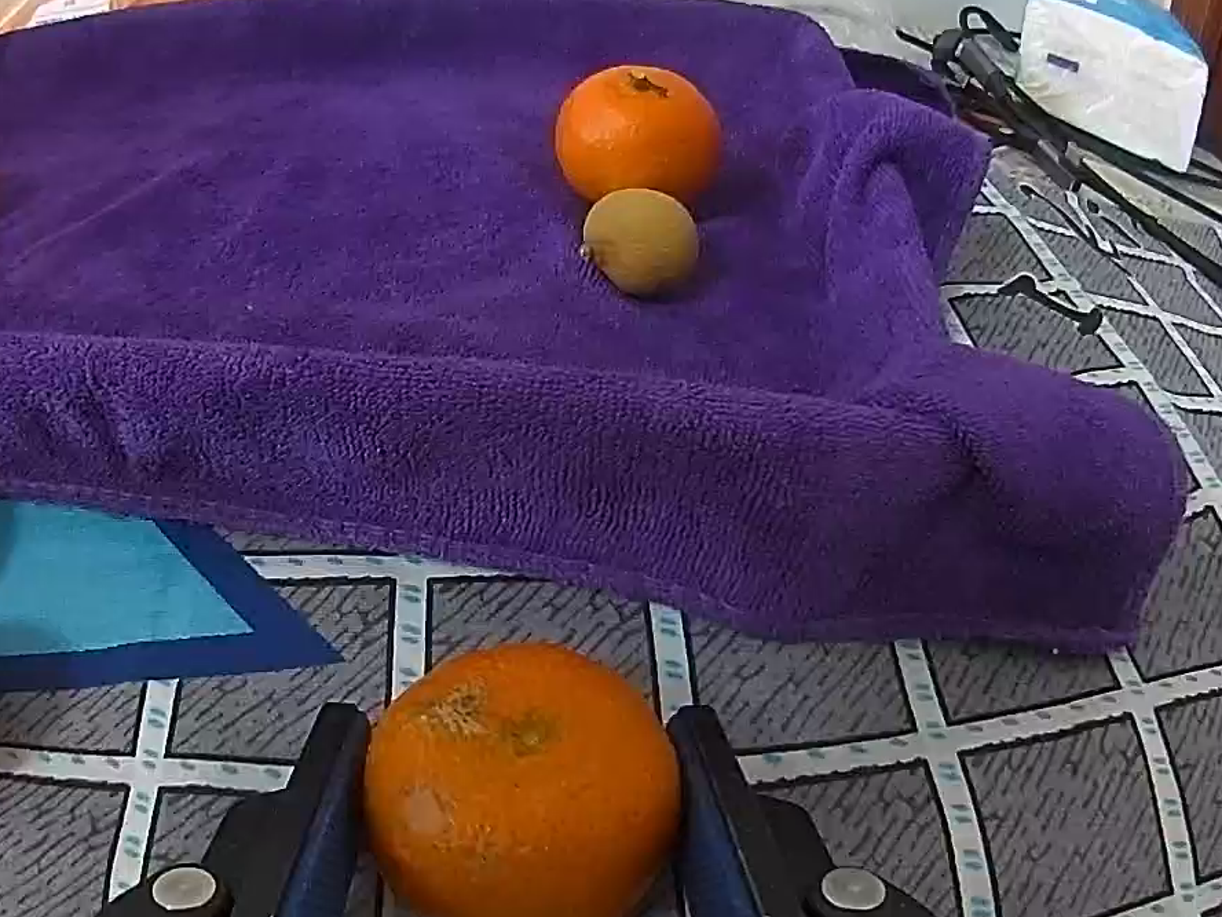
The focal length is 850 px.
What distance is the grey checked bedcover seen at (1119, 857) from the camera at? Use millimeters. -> I'd say 103 millimeters.
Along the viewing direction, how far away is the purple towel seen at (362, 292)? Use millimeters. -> The camera is 187 millimeters from the purple towel seen at (362, 292).
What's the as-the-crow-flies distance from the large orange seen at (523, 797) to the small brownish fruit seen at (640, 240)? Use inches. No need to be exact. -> My estimate is 5 inches.
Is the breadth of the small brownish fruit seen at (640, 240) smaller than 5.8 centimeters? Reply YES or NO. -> YES
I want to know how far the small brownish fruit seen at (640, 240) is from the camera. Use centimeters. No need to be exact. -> The small brownish fruit seen at (640, 240) sits about 17 centimeters away.
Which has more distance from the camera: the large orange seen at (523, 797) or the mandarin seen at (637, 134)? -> My answer is the mandarin.
